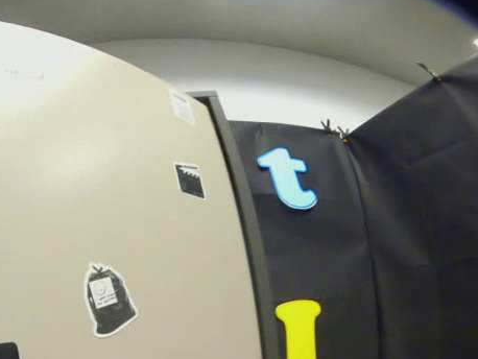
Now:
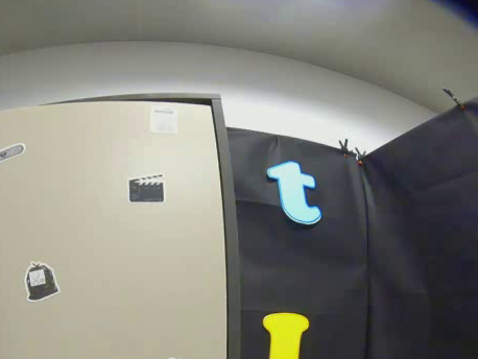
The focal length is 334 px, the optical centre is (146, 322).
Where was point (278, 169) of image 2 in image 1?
[268, 157]
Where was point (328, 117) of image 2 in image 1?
[308, 100]
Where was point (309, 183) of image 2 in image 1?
[300, 167]
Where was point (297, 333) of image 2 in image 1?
[311, 319]
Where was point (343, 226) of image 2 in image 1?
[340, 207]
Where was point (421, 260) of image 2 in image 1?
[421, 234]
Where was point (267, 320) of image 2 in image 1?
[280, 310]
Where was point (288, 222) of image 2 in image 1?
[286, 209]
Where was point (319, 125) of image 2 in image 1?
[301, 108]
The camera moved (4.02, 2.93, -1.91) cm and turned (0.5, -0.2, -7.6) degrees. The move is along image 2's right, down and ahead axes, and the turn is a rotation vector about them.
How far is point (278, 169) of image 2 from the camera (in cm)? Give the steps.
Match in image 1: (268, 157)
Lens distortion: too large to triangulate
Estimated depth ≈ 100.2 cm
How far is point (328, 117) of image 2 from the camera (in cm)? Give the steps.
Match in image 1: (308, 100)
Lens distortion: too large to triangulate
Estimated depth ≈ 104.4 cm
